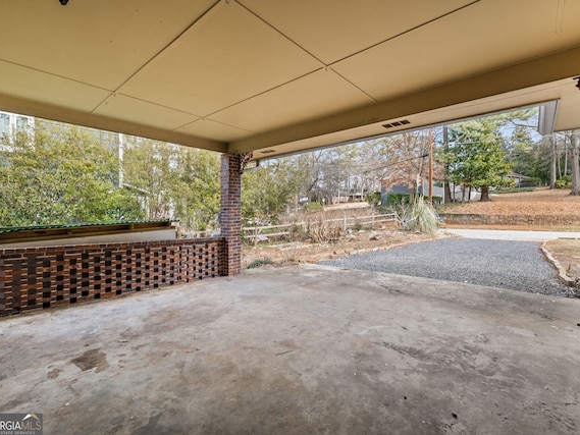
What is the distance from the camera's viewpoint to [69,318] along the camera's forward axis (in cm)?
340

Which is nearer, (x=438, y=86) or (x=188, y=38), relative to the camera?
(x=188, y=38)

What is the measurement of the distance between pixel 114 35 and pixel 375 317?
3745 mm

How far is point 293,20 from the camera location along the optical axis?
1880mm

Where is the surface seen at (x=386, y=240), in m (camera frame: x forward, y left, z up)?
(9.89, -3.71, -0.89)

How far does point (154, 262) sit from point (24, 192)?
11.9ft

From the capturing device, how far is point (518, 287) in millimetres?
4465

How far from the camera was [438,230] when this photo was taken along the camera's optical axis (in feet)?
38.2

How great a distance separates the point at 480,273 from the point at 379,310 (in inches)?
139

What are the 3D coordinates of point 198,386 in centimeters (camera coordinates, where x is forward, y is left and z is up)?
(200, 67, -125)

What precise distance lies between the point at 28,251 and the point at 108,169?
3.82 metres

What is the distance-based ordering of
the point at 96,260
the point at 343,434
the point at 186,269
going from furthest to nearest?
1. the point at 186,269
2. the point at 96,260
3. the point at 343,434

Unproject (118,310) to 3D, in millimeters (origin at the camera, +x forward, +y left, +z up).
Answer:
(3651, 2251, -1229)

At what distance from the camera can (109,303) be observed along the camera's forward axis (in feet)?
13.0

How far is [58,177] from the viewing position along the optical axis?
20.3ft

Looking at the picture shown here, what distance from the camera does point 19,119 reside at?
6.20 metres

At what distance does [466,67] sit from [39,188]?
7957mm

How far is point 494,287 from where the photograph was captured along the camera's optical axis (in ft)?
14.6

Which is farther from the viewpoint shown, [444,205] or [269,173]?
[444,205]

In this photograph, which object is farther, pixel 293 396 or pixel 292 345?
pixel 292 345

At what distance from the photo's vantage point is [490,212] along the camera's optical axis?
14.8 meters

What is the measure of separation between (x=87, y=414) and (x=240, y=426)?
3.24ft

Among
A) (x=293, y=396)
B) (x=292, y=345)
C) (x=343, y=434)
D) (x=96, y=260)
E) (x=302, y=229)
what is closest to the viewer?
(x=343, y=434)
